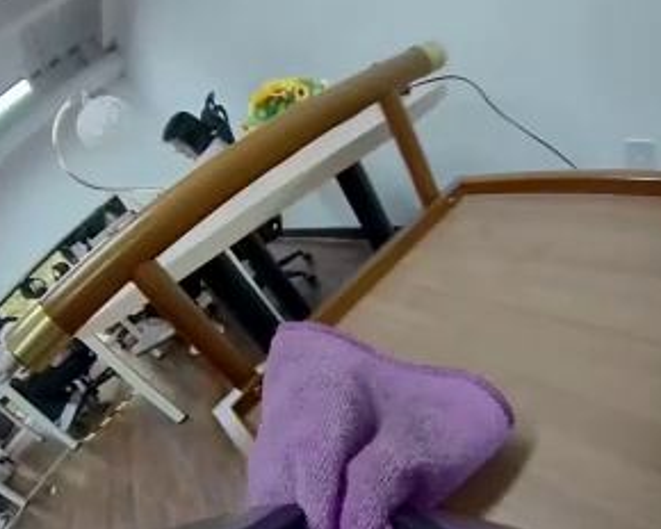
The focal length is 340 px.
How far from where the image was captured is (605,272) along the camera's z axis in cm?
14.7

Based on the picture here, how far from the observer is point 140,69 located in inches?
116.89

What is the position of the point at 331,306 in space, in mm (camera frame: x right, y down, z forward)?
(1, 31, 250)

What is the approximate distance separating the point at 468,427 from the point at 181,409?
1833 mm

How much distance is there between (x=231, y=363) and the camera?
21.3 centimetres

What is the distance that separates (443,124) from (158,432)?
1.914m

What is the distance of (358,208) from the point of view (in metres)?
0.880

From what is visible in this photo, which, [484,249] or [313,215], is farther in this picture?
[313,215]

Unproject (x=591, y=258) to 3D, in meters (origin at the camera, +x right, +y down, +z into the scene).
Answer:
(0.142, -0.009, 0.160)

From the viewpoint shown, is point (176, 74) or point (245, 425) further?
point (176, 74)

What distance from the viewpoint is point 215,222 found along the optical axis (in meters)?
0.415

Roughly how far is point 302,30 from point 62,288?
5.211 feet

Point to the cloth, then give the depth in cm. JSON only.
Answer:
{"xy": [361, 450], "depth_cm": 9.7}

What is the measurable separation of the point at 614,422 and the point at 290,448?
11.6 cm

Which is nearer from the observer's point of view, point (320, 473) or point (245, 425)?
point (320, 473)

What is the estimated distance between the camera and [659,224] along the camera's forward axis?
0.150m

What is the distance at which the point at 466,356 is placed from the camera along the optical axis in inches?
6.13

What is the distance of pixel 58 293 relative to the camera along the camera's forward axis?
0.537ft
